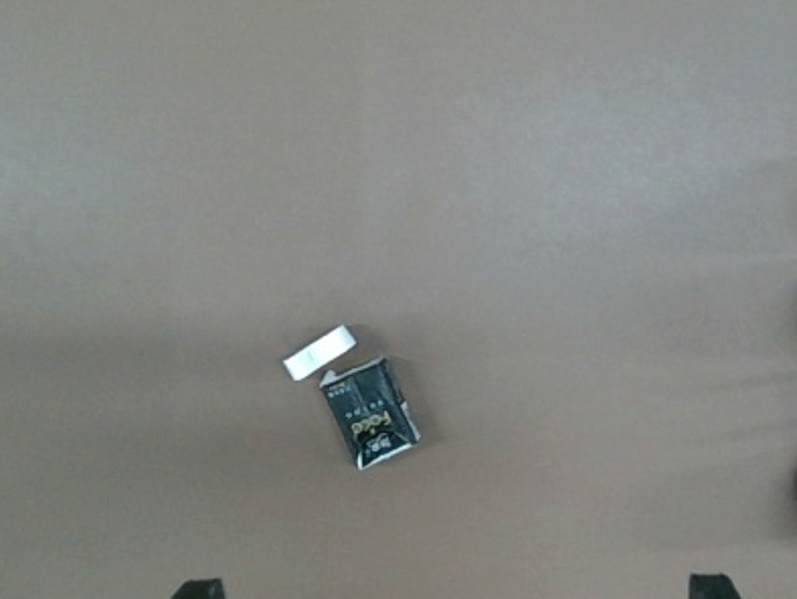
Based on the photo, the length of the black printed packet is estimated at eight centimetres.
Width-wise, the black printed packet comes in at five centimetres.
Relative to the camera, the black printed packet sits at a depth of sixty centimetres.
